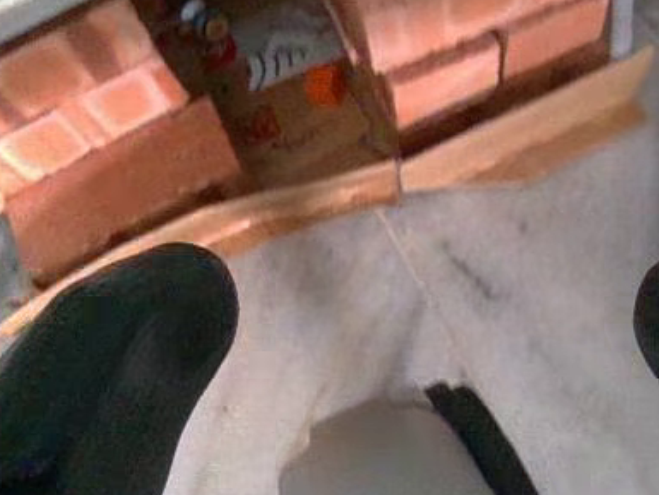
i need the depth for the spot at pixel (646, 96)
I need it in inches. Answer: 24in.
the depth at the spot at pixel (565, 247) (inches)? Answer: 23in.
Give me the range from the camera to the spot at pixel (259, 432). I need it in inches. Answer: 22in.
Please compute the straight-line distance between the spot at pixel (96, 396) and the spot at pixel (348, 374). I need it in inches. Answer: 20in.
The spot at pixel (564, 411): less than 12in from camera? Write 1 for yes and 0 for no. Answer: 0
